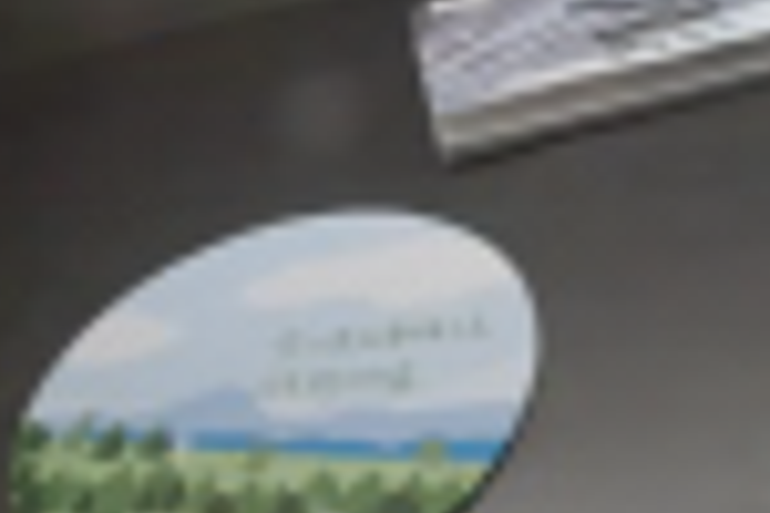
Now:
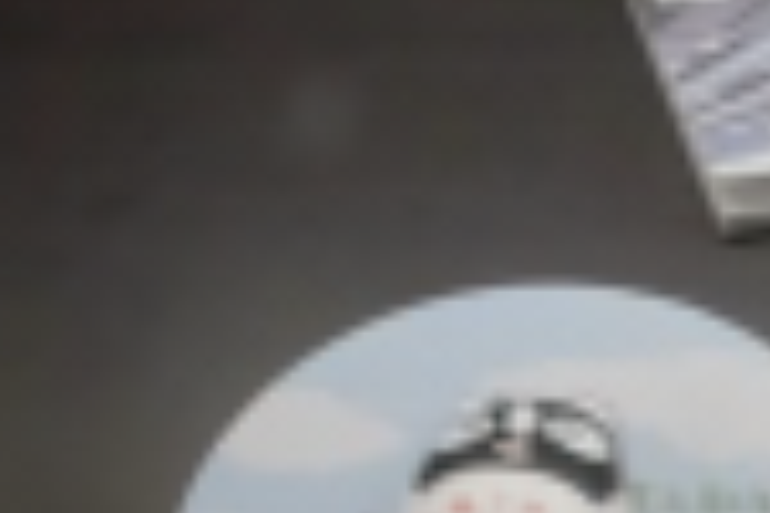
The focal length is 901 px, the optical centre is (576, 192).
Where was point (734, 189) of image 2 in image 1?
[451, 123]
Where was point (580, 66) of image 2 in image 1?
[366, 73]
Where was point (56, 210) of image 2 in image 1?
out of view
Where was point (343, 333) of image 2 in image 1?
[159, 274]
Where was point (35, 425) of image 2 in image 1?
out of view
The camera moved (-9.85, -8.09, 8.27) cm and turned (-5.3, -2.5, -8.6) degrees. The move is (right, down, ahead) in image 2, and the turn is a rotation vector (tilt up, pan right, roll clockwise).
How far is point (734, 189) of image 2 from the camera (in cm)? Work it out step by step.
In image 1: (451, 123)
Lens distortion: small
Corrected for the turn = (451, 123) rotated by (5.3, 2.5, 8.6) degrees = (508, 24)
Shift in x = 508 - 734 = -226 px
Pixels from centre = 508 - 576 = -68 px
Depth = (focal length * move right - pixels from centre * move ahead) / shift = (901 * (-9.85) - (-68) * 8.27) / (-226) = (-8874.85 - (-562.36)) / (-226) = -8312.49 / (-226) = 36.8 cm
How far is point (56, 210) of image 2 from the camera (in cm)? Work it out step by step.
In image 1: out of view, so can't triangulate
Estimated depth ~ 41.6 cm
